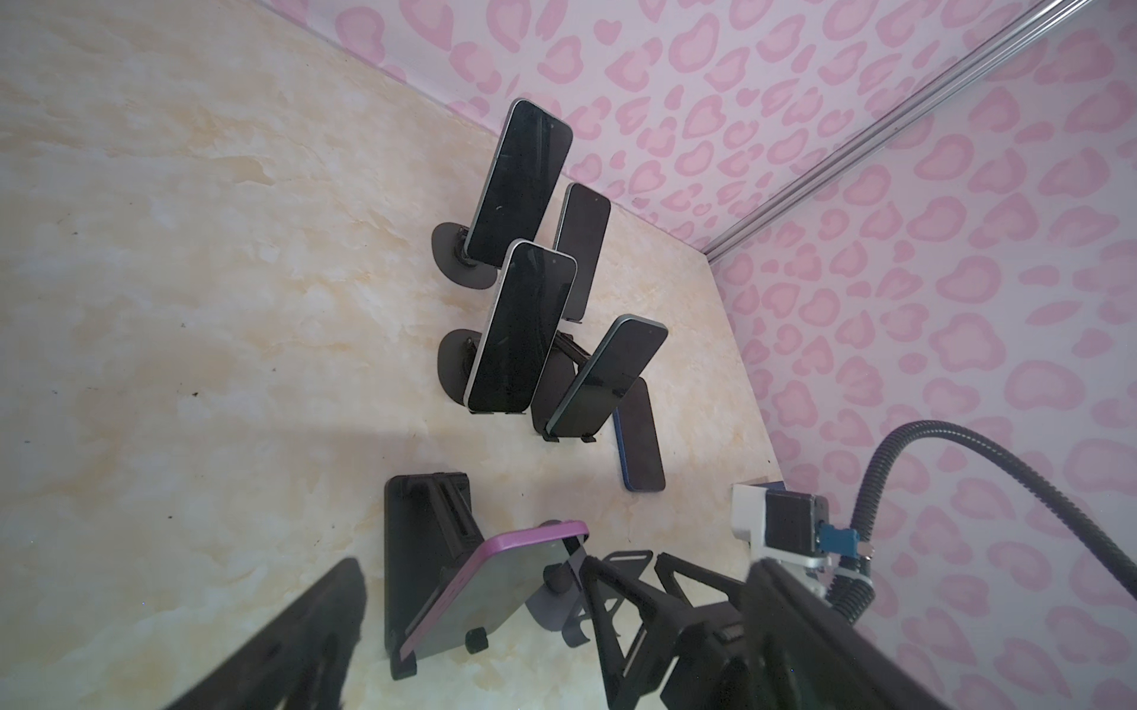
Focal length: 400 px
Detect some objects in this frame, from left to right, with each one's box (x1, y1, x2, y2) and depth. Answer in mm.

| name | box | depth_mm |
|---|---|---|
| black phone stand | [384, 473, 488, 680] | 306 |
| pink smartphone | [399, 521, 588, 660] | 216 |
| black phone stand | [432, 222, 498, 290] | 457 |
| black phone stand | [437, 329, 481, 405] | 404 |
| black smartphone | [463, 99, 573, 268] | 375 |
| black smartphone | [464, 239, 576, 413] | 335 |
| black smartphone | [547, 315, 668, 437] | 368 |
| black smartphone | [553, 183, 611, 322] | 473 |
| black smartphone | [614, 377, 666, 492] | 505 |

